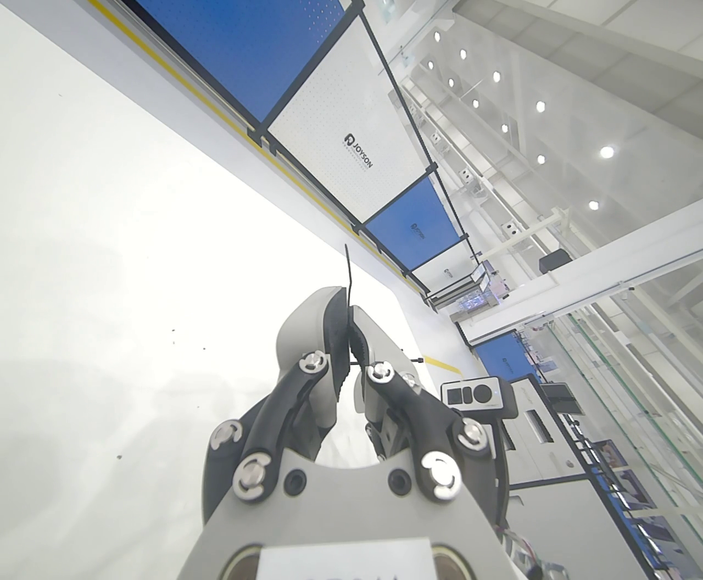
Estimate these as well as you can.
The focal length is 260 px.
[INFO] point (448, 163) depth: 5.39 metres.
[INFO] point (447, 159) depth (from camera): 5.39 metres.
[INFO] distance camera to point (114, 405): 0.16 metres.
[INFO] more remote of point (447, 336) and point (93, 574): Point (447, 336).
[INFO] point (615, 339) z-depth: 4.17 metres.
